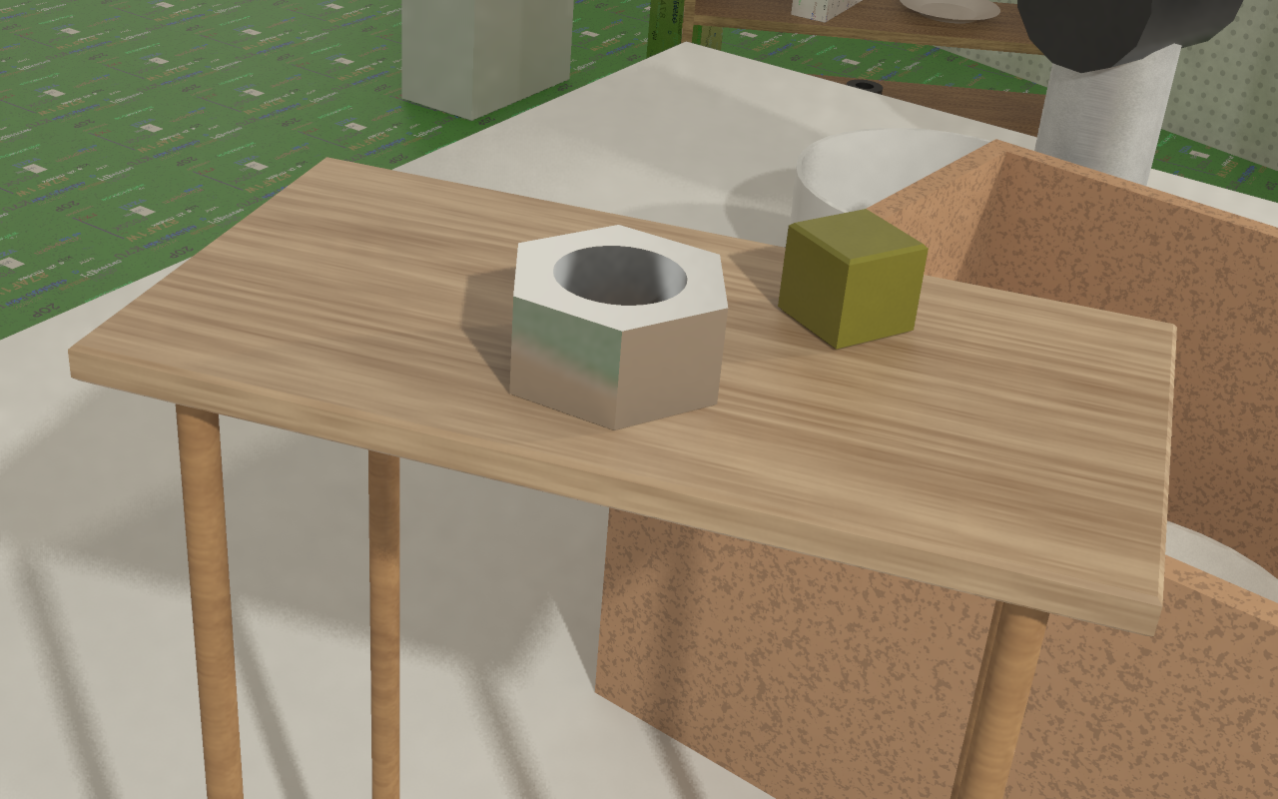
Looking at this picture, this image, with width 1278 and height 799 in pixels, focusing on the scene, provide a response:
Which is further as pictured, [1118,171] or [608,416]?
[1118,171]

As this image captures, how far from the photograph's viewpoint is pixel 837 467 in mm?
287

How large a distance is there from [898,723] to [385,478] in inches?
9.94

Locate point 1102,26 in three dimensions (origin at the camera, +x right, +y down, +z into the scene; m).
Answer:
(0.274, -0.220, 0.961)

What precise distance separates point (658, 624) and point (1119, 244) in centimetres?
30.6

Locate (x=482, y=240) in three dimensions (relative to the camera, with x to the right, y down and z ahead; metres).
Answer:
(-0.034, -0.035, 0.357)

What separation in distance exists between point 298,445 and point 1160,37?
552 mm

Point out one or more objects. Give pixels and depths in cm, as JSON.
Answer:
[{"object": "nut", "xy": [616, 343], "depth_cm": 28.3}]

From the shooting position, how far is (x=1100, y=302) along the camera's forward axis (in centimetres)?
79.7

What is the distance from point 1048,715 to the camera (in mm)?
543

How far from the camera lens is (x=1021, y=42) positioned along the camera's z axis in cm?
260.4

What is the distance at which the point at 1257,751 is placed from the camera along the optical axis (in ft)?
1.63

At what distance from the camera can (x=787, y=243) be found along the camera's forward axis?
330mm

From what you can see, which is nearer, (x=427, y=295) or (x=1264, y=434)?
(x=427, y=295)

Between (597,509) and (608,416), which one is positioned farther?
(597,509)

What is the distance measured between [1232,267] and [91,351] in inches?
23.02

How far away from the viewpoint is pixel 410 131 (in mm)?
3377

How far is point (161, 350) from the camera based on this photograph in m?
0.30
